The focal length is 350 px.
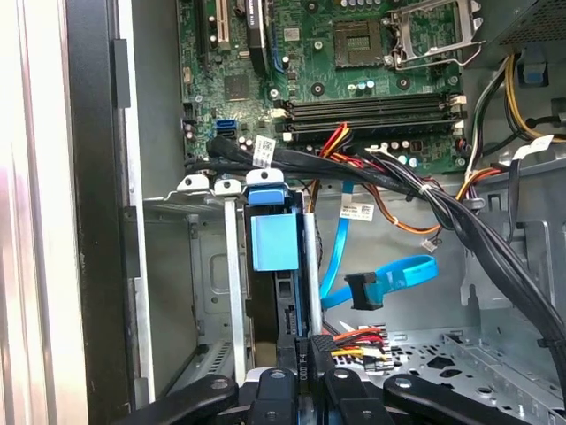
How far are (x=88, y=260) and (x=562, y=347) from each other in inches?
9.28

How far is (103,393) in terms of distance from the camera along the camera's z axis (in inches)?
5.83

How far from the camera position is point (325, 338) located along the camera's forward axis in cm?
15.2

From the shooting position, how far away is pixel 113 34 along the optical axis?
156mm

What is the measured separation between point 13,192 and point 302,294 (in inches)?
12.37

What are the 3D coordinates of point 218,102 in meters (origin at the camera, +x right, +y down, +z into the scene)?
(-0.055, -0.101, 0.309)

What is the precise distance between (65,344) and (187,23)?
317 mm

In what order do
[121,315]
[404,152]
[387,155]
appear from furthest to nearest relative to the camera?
[404,152], [387,155], [121,315]

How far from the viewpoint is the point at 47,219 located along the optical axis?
1.080ft

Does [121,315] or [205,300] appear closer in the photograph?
[121,315]

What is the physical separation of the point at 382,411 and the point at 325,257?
0.756 feet

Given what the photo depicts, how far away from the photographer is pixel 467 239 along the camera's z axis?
0.224m

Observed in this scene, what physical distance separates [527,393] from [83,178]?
25.8cm

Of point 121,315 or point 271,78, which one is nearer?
point 121,315

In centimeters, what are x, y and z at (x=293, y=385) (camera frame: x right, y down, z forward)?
(0.4, 5.2, 10.7)

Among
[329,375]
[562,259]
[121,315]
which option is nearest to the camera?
[329,375]

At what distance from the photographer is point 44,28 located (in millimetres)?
332

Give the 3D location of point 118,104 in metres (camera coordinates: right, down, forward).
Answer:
(-0.072, -0.050, 0.156)

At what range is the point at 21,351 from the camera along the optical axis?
327 millimetres

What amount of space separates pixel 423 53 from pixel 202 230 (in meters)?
0.250

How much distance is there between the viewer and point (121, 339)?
0.149 m

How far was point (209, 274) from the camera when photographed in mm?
319
